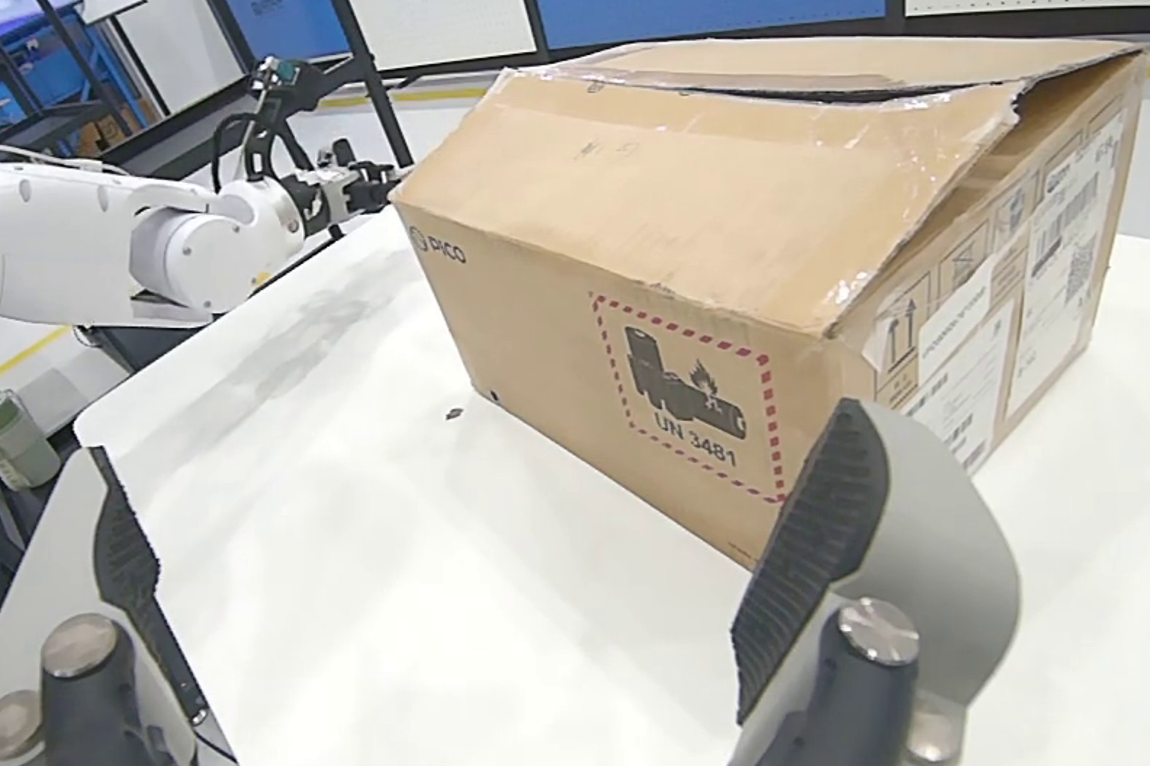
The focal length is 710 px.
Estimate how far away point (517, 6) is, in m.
2.908
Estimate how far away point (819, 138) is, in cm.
26.1
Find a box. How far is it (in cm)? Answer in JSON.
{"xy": [670, 250], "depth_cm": 27.4}
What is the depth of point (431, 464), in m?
0.488
